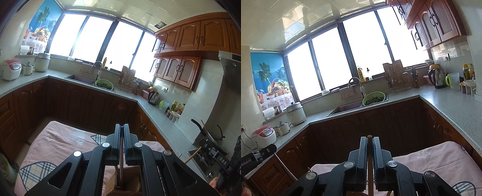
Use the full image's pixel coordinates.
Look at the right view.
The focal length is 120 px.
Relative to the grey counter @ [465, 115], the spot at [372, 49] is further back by 133 cm.
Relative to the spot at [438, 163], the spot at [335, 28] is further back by 151 cm.
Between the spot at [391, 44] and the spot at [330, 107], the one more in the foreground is the spot at [391, 44].
